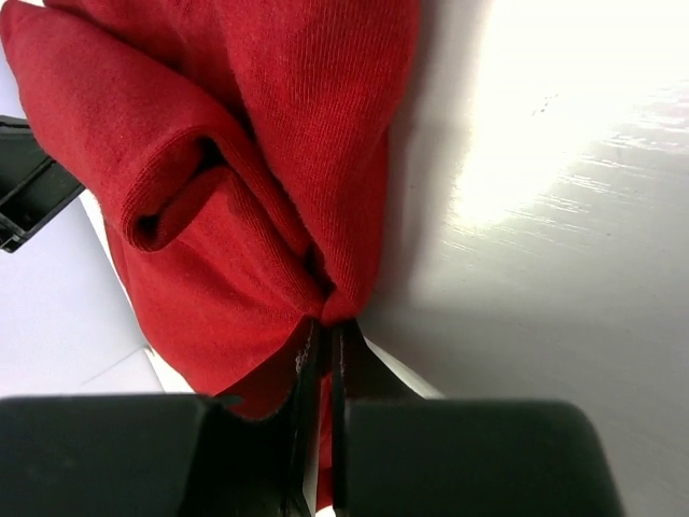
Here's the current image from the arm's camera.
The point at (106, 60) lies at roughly 12.6 cm from the camera.
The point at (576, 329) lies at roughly 8.4 cm from the camera.
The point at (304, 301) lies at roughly 12.8 cm from the camera.
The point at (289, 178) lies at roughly 10.0 cm from the camera.
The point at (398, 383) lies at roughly 8.2 cm from the camera.
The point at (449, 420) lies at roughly 3.3 cm from the camera.
